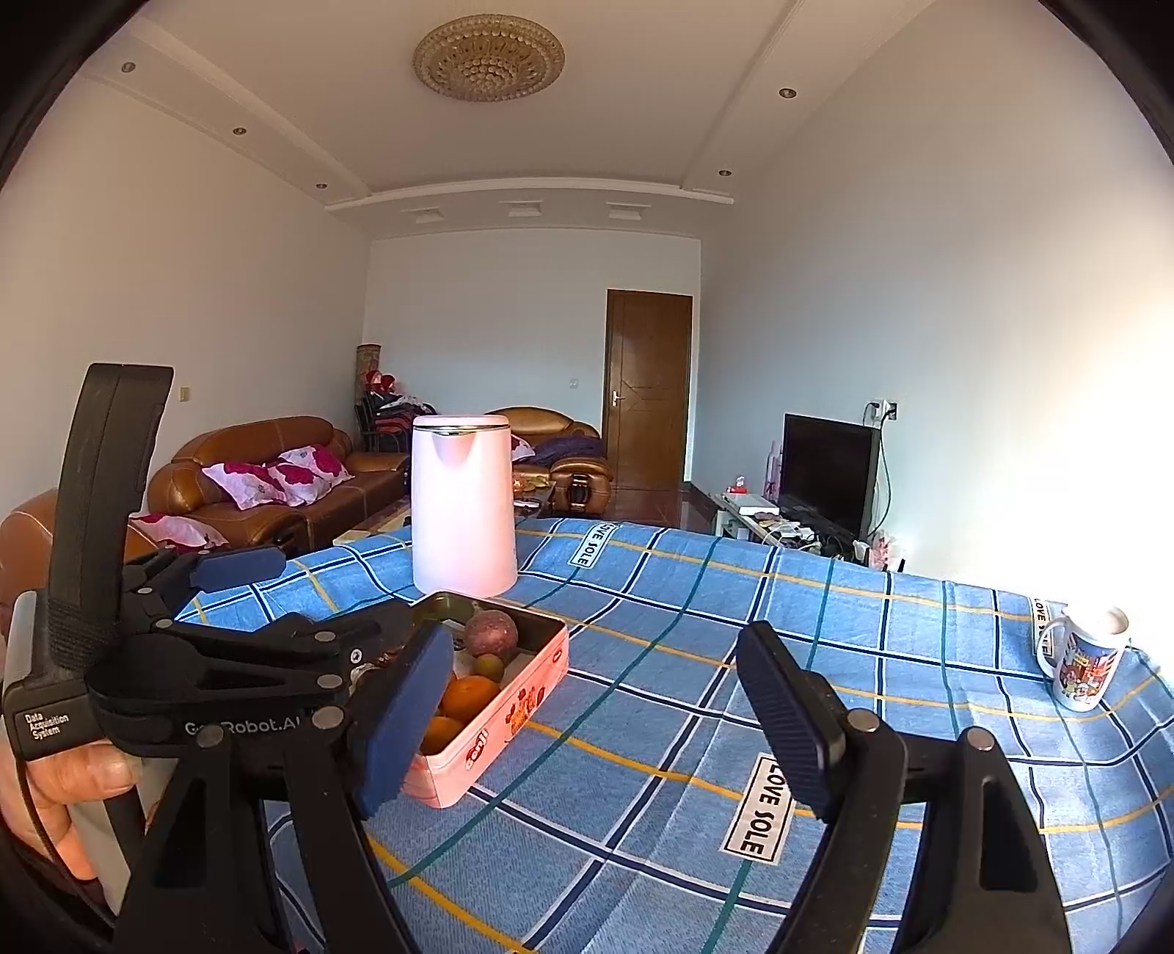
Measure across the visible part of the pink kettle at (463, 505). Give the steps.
Actual span: about 12.4 cm
Endpoints: (411, 507), (512, 505)
Span in the image = sqrt((512 - 411)^2 + (507 - 505)^2) = 101 px
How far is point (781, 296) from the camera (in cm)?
248.5
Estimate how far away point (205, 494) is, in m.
1.727
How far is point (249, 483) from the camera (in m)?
1.869
